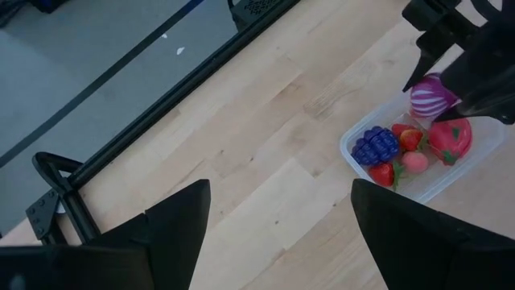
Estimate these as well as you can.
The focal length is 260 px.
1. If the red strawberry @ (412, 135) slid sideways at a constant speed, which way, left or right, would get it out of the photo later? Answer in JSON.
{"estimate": "left"}
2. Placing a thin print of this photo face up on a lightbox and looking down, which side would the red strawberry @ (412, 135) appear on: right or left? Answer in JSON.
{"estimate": "right"}
